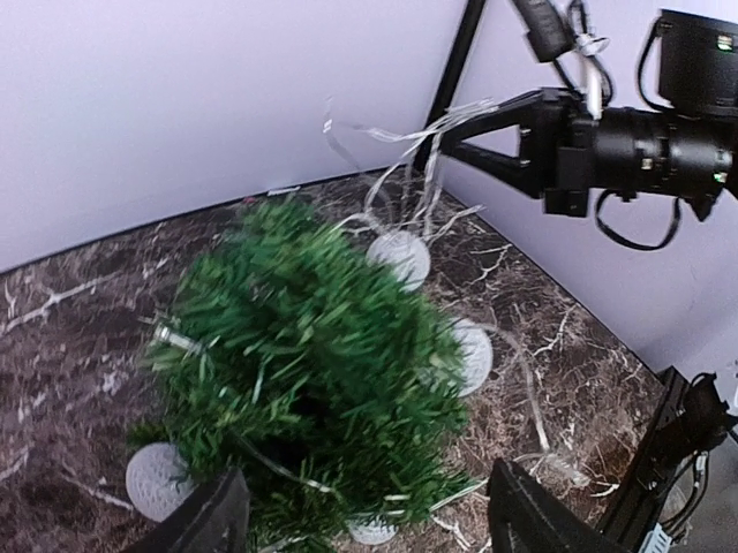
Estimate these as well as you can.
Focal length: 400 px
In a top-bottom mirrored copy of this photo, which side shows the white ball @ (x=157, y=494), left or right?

Left.

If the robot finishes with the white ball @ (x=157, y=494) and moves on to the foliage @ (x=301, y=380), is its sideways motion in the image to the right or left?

Right.

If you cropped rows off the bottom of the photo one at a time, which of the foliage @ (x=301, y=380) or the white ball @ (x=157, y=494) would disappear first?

The white ball.

